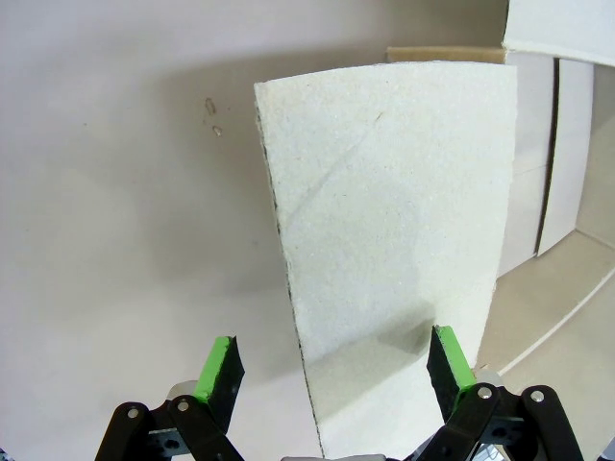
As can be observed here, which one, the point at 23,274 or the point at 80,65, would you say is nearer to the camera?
the point at 80,65

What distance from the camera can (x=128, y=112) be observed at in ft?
0.538

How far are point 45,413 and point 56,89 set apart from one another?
0.259 m

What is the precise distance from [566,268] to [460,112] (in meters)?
0.369

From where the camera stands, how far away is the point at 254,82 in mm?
184

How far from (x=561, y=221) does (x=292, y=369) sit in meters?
0.385

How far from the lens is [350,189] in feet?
0.322

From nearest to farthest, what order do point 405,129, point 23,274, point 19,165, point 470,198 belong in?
point 405,129
point 470,198
point 19,165
point 23,274

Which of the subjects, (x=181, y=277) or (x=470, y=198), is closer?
(x=470, y=198)

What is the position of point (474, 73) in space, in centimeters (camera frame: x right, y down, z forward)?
(5.8, -5.6, 10.2)

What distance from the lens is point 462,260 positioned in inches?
5.32

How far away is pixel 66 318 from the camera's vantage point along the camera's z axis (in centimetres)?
19.3

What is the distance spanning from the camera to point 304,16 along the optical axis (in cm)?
17.7

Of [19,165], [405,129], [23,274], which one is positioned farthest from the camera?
[23,274]

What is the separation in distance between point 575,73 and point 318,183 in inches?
15.54

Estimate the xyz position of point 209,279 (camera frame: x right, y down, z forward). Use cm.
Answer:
(-6.5, 2.9, 22.4)

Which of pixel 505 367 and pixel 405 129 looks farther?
pixel 505 367

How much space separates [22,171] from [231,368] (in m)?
0.161

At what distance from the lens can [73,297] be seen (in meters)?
0.190

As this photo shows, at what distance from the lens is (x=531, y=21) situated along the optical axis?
11.7cm

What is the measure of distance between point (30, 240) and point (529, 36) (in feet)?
0.967

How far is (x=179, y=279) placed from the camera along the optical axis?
21.6 cm

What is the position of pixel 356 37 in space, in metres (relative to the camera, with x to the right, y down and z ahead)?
(0.030, -0.124, 0.194)
